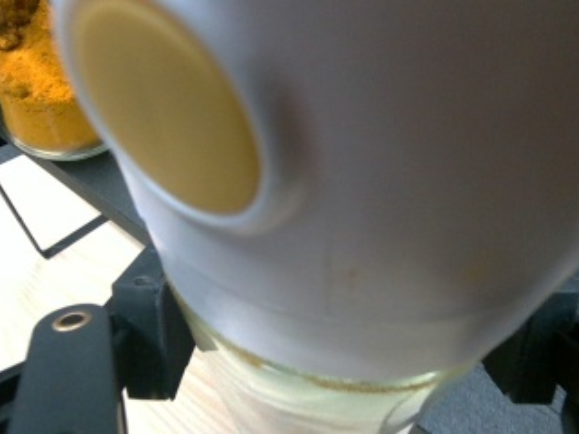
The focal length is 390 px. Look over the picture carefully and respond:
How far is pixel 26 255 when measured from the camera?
1.411 ft

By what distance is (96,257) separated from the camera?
43.6 centimetres

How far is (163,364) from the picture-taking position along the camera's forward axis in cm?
7.4

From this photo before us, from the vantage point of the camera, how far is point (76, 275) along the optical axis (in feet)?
1.369

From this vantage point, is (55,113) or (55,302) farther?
(55,302)

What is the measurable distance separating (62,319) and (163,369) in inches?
0.79

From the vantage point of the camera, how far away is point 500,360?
0.079 m

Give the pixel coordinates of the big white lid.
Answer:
(415,181)

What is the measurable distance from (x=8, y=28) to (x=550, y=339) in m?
0.241

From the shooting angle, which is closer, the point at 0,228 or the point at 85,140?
the point at 85,140

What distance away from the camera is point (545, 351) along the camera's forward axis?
0.072 m

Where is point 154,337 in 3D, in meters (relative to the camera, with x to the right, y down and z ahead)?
(-0.025, 0.022, 0.073)

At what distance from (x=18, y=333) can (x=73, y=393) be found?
398mm

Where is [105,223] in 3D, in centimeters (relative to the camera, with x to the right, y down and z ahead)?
(-22.0, 0.8, 47.1)

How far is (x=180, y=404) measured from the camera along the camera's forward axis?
0.342 meters

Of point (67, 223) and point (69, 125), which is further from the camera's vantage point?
point (67, 223)

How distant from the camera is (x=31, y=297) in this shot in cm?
39.5

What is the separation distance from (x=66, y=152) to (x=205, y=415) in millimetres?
245
